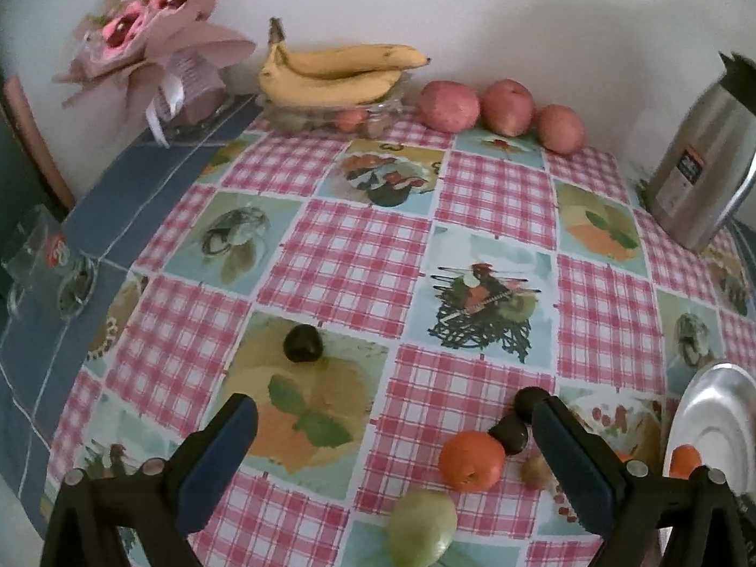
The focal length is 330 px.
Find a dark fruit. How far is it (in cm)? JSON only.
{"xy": [304, 346], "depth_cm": 22.0}
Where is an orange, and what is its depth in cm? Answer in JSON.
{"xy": [471, 461], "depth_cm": 16.9}
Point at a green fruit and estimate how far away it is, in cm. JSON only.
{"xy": [423, 521], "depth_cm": 15.0}
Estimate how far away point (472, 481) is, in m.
0.166
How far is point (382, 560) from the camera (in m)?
0.163
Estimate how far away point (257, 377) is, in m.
0.226
